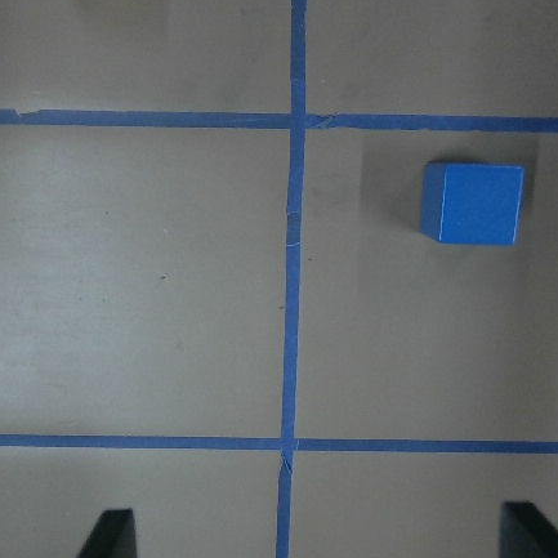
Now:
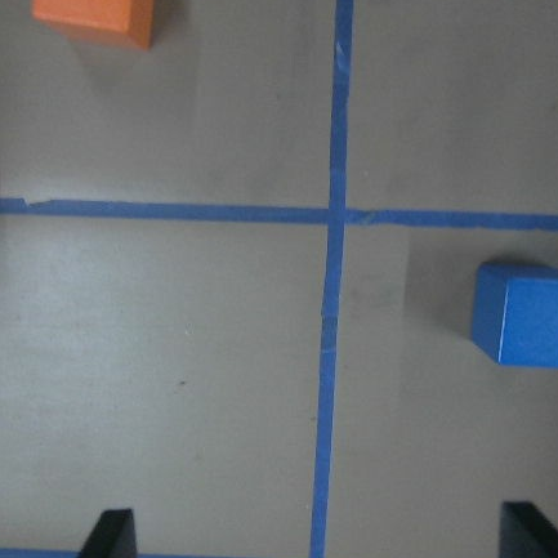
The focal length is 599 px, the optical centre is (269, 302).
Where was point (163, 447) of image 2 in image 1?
[147, 338]
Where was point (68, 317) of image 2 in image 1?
[59, 219]
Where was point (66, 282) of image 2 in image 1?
[55, 186]
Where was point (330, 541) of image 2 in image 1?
[299, 419]
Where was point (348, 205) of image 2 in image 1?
[308, 111]
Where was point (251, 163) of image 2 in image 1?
[220, 72]
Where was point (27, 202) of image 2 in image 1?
[18, 113]
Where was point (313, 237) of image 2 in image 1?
[278, 141]
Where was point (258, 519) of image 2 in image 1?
[234, 402]
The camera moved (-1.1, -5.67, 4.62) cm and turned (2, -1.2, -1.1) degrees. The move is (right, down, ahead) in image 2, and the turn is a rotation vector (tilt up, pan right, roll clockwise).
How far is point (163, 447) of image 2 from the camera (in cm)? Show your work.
Match in image 1: (147, 338)
Lens distortion: small
Without the rotation = (147, 338) rotated by (-2, 1.2, 1.1) degrees = (159, 357)
Shift in y = 357 - 447 = -90 px
Pixels from centre = 357 - 302 = 55 px
Depth = (focal length * move down - pixels from centre * move ahead) / shift = (599 * (-5.67) - 55 * 4.62) / (-90) = (-3396.33 - 254.1) / (-90) = -3650.43 / (-90) = 40.6 cm
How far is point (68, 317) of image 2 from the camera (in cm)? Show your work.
Match in image 1: (59, 219)
Lens distortion: small
Without the rotation = (59, 219) rotated by (-2, 1.2, 1.1) degrees = (75, 237)
Shift in y = 237 - 317 = -80 px
Pixels from centre = 237 - 302 = -65 px
Depth = (focal length * move down - pixels from centre * move ahead) / shift = (599 * (-5.67) - (-65) * 4.62) / (-80) = (-3396.33 - (-300.3)) / (-80) = -3096.03 / (-80) = 38.7 cm
